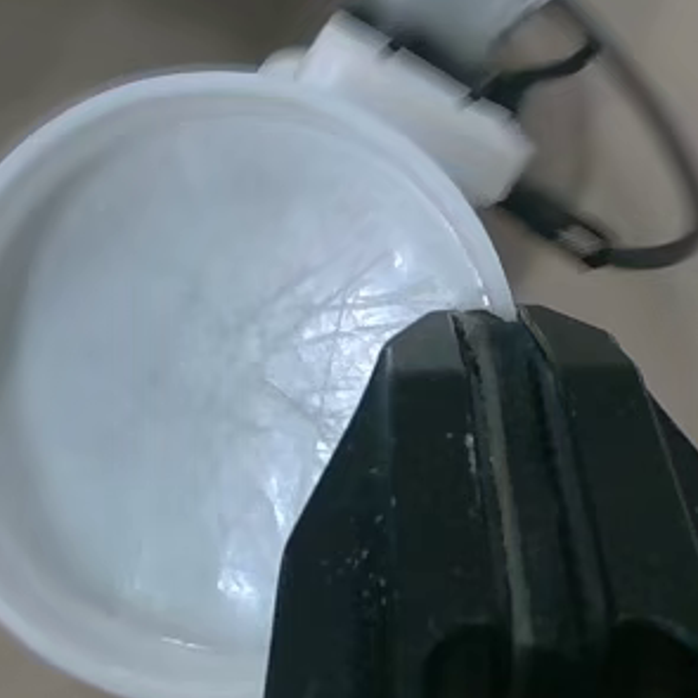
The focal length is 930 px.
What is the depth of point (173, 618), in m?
0.107
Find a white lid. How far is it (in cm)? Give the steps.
Location: (166, 294)
Opposite edges: (4, 623), (339, 101)
Apparent size = √((339 − 4)² + (623 − 101)²) = 620 px
Physical size ≈ 6.8 cm
Depth = focal length × physical size ÷ apparent size = 930 × 6.8 ÷ 620 = 10.2 cm
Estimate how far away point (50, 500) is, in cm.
10.7
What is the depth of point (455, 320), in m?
0.092
